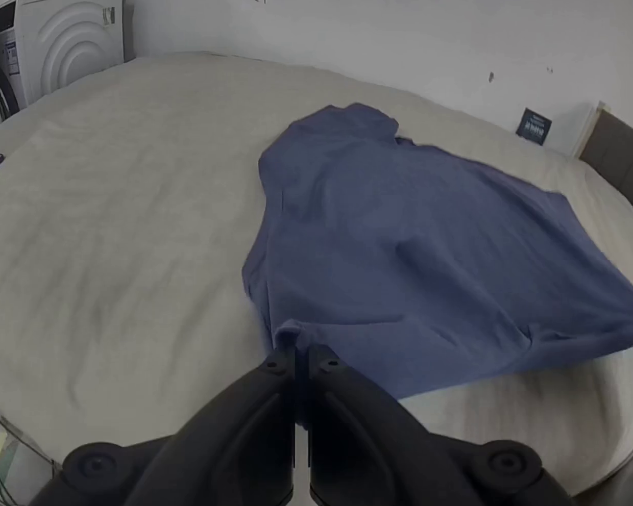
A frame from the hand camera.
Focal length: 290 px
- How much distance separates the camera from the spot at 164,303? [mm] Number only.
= 217
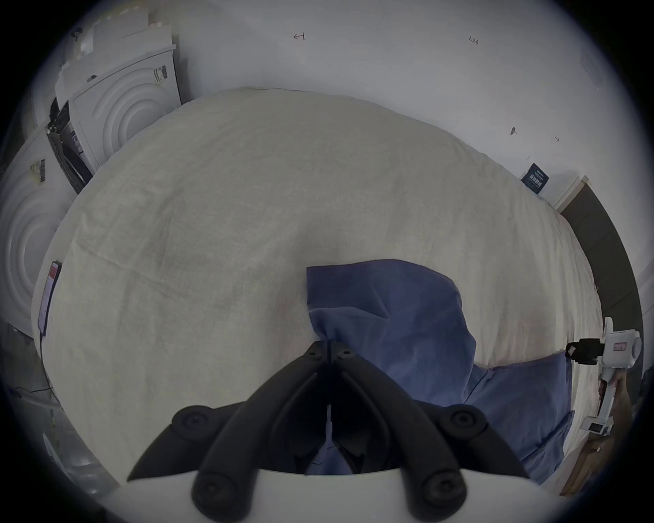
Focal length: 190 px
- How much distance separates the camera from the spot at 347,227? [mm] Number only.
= 214
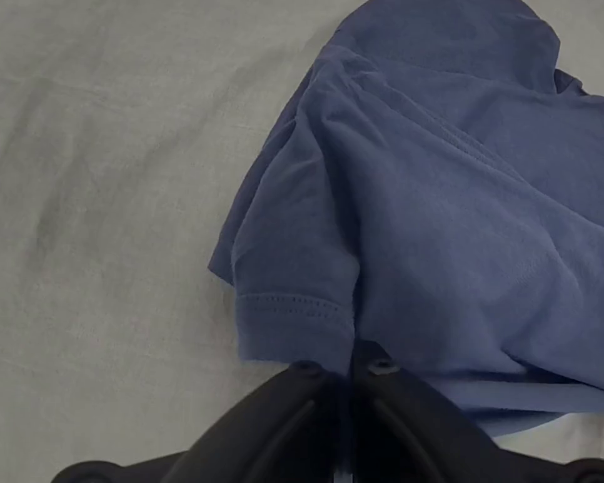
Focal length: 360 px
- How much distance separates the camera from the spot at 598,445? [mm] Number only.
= 147
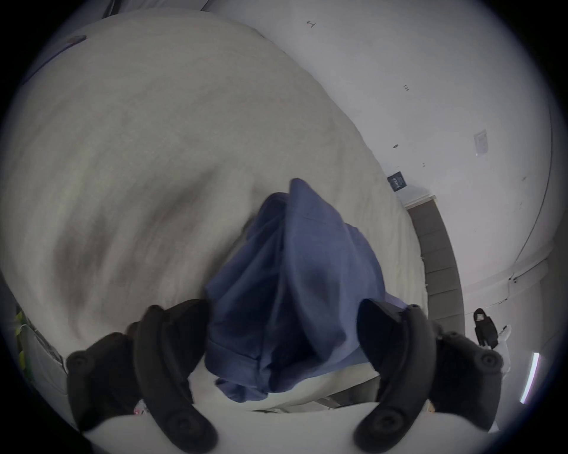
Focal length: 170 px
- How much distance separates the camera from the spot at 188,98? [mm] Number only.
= 123
